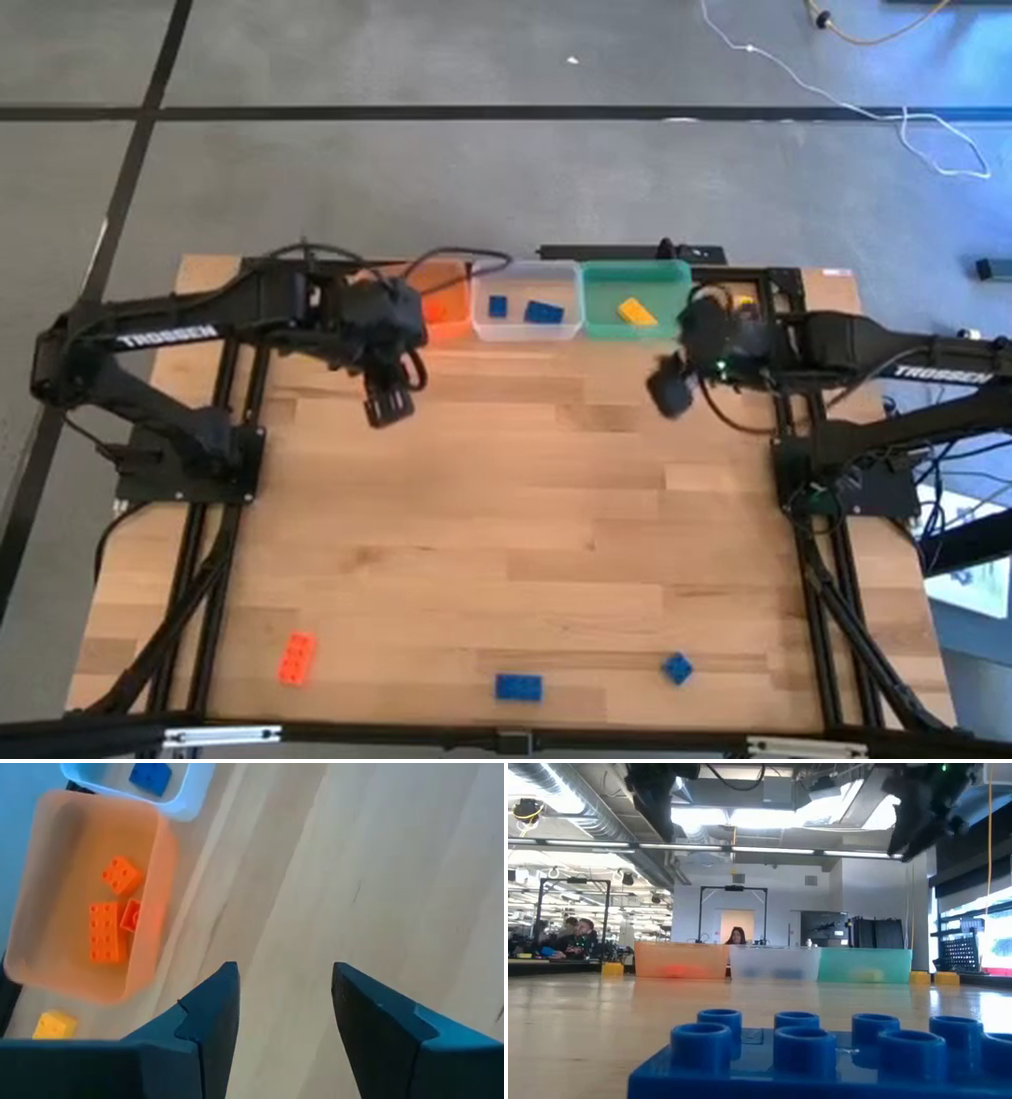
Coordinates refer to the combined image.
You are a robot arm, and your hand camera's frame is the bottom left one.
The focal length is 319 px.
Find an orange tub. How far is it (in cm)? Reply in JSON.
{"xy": [86, 893], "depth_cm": 36.6}
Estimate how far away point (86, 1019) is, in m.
0.359
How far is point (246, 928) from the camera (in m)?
0.337
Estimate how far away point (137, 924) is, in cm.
30.5
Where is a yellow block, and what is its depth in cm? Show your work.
Position in the image: (54, 1025)
Endpoints: (37, 1024), (77, 1024)
Size in the image = 77 - 37 = 40 px
Actual size: about 4.2 cm
Depth = focal length * actual size / size in the image = 319 * 4.2 / 40 = 33.5 cm
